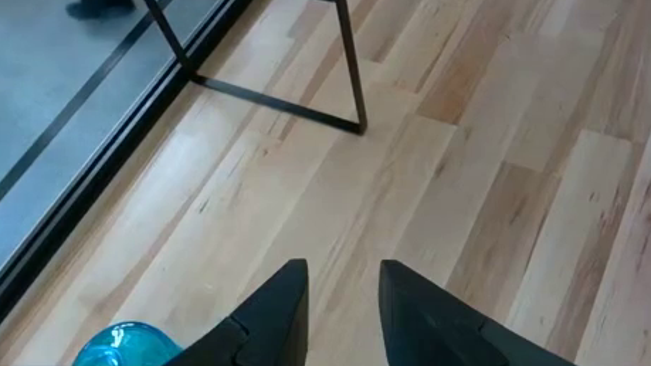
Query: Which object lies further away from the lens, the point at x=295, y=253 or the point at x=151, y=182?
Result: Looks like the point at x=151, y=182.
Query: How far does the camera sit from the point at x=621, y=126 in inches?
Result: Its depth is about 14.1 in.
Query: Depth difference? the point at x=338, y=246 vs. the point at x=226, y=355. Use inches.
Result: My estimate is 11.6 in.
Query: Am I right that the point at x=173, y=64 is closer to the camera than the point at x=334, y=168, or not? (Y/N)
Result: N.
